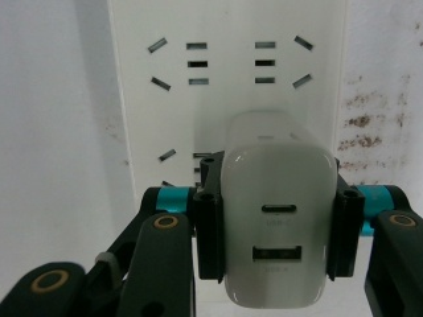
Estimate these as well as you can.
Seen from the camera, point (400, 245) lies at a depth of 6 centimetres.
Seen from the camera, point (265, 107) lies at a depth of 11 centimetres.
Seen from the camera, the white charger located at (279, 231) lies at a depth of 8 centimetres.
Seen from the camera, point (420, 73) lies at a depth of 13 centimetres.
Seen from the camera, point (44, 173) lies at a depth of 16 centimetres.
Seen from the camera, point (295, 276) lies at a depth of 8 centimetres.
